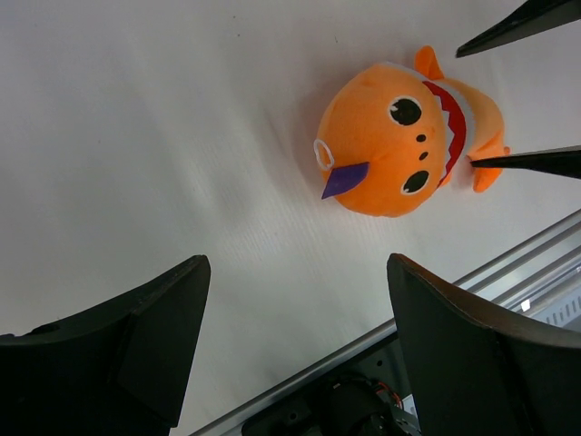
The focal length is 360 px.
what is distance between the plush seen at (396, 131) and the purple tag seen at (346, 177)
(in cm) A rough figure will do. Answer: 5 cm.
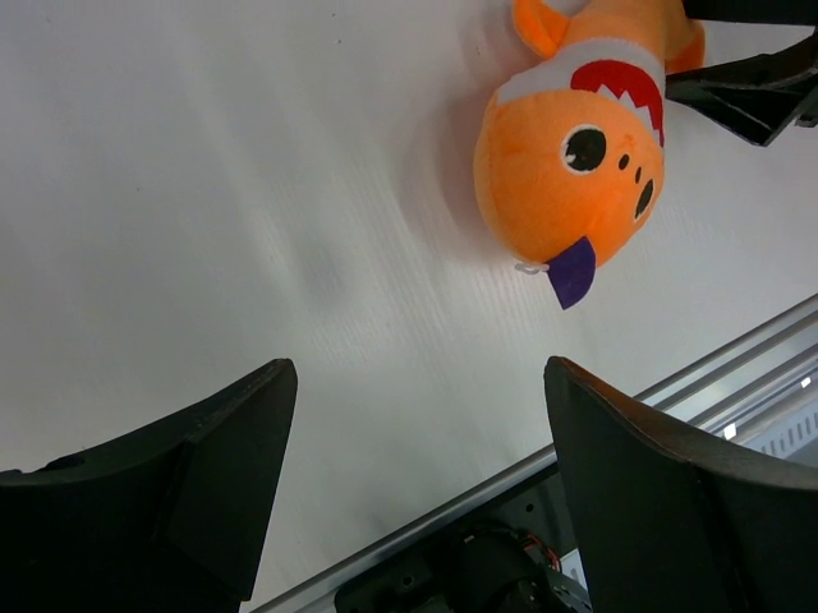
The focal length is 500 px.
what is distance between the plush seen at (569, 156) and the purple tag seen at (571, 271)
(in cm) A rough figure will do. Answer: 6 cm.
